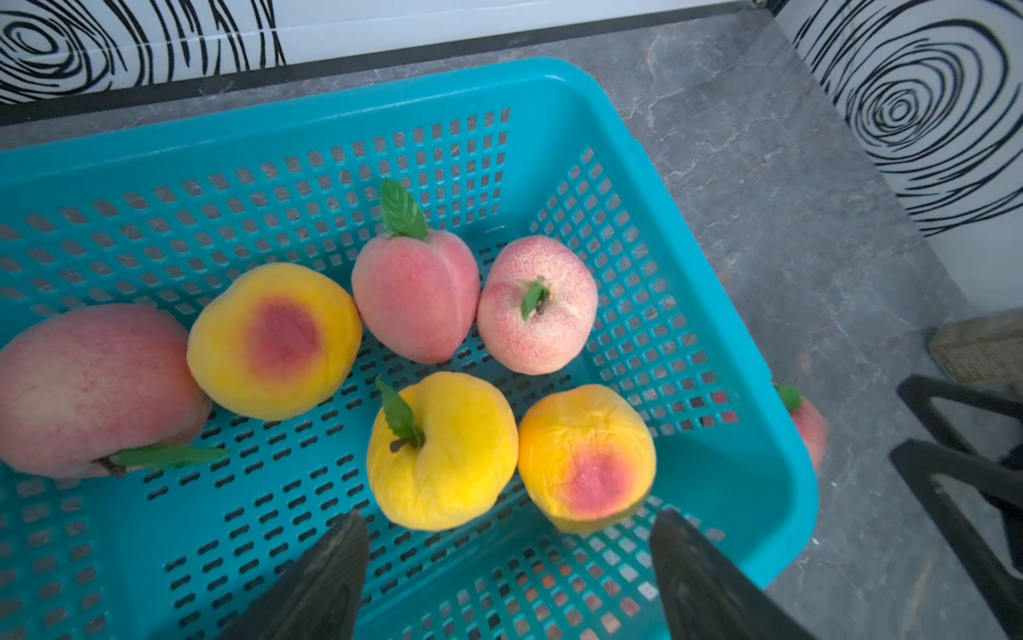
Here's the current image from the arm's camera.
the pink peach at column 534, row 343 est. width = 6.6 cm
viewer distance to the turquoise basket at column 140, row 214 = 15.8 cm
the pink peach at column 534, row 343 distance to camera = 19.7 cm
